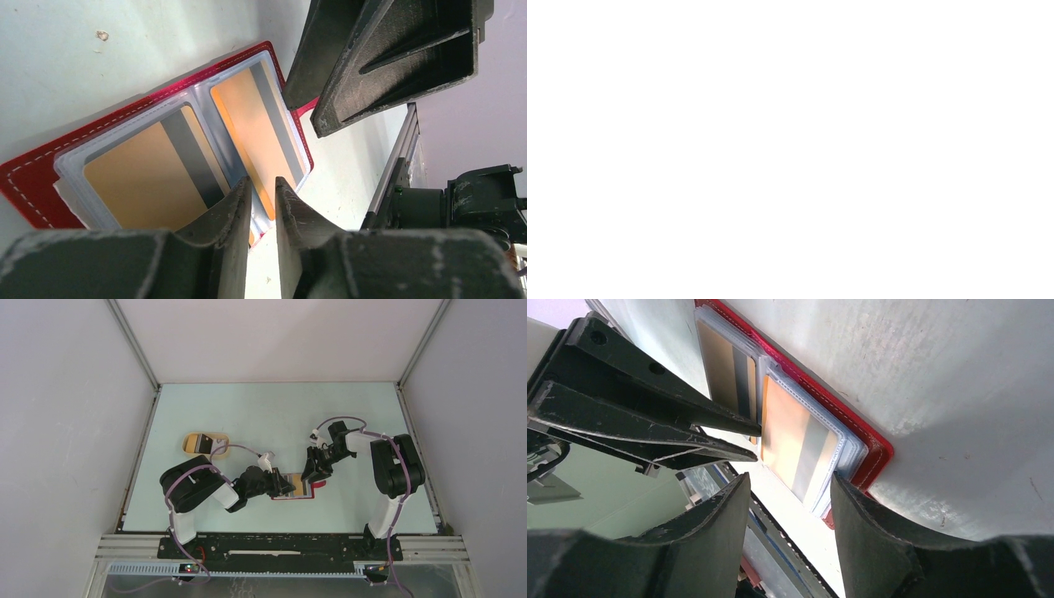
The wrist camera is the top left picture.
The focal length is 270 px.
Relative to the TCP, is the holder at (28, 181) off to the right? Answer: no
